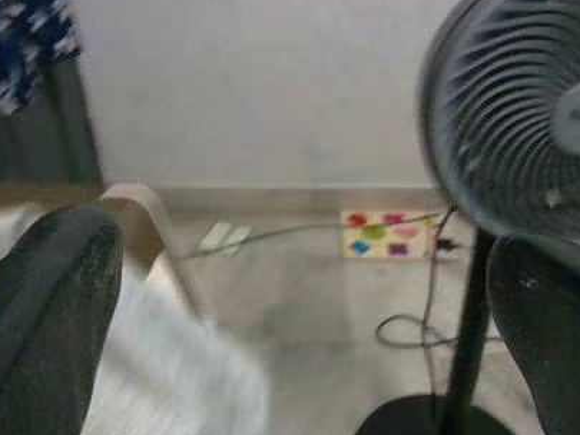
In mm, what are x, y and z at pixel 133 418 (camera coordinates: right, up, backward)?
(-56, -72, -207)

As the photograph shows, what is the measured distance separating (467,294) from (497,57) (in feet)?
1.14

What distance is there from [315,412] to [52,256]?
983 millimetres

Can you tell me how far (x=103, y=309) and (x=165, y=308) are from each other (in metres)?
0.18

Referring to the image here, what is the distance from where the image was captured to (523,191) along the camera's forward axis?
0.51 meters

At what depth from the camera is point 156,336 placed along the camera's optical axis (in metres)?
0.25

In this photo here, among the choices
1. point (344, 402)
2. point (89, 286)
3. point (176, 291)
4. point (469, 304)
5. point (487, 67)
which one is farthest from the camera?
point (344, 402)

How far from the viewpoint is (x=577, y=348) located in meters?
0.08

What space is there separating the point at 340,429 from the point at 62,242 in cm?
96.7

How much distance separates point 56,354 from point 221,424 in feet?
0.65

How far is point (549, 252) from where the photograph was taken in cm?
8.8

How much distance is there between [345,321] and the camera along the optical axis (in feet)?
3.89

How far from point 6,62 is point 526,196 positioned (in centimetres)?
69.4

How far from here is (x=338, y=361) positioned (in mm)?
1096

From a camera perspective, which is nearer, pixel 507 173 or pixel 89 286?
pixel 89 286

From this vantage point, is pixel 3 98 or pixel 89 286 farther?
pixel 3 98

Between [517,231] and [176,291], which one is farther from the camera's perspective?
[517,231]

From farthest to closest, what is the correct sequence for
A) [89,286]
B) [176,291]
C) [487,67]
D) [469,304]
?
1. [469,304]
2. [487,67]
3. [176,291]
4. [89,286]

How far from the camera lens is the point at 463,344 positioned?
2.489ft

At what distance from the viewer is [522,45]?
45.5 cm

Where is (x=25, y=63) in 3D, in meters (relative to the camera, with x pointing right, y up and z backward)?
(-0.384, 0.223, -0.826)

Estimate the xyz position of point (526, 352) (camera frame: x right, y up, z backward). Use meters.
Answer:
(0.037, -0.021, -0.093)

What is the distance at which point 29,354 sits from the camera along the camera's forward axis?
63 millimetres
